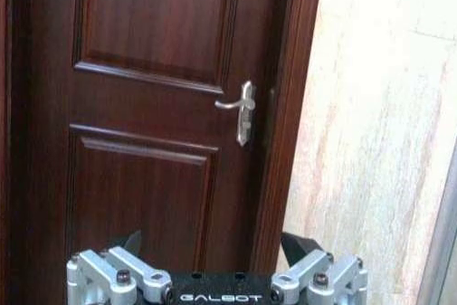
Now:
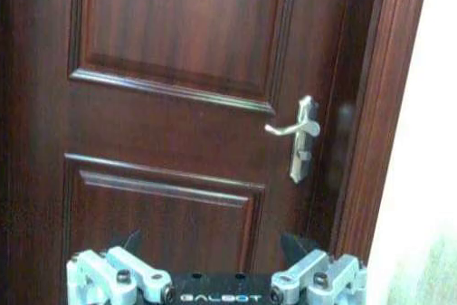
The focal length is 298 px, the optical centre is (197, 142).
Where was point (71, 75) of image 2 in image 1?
[75, 66]
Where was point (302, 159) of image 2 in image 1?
[245, 128]
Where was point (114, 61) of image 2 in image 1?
[106, 55]
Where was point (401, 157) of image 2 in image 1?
[312, 124]
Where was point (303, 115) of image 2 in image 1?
[245, 95]
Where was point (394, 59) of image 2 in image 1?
[300, 54]
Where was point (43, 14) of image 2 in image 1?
[55, 21]
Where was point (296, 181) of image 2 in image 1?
[241, 144]
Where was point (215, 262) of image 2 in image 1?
[183, 206]
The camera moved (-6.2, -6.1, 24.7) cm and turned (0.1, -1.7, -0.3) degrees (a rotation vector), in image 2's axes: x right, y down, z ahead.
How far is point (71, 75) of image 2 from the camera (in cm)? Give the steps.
In image 1: (75, 66)
Lens distortion: small, but non-square pixels can throw off triangulation
Depth ≈ 64.0 cm
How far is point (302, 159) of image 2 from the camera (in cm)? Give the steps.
In image 1: (245, 128)
Lens distortion: small
Corrected for the turn = (245, 128) rotated by (-0.1, 1.7, 0.3) degrees = (254, 129)
Disparity in x = 254 - 302 = -48 px
Pixels from centre = 254 - 197 = 57 px
Depth = (focal length · move right - pixels from centre · move ahead) / disparity = (298 · (-6.2) - 57 · 24.7) / (-48) = (-1847.6 - 1407.9) / (-48) = -3255.5 / (-48) = 67.8 cm
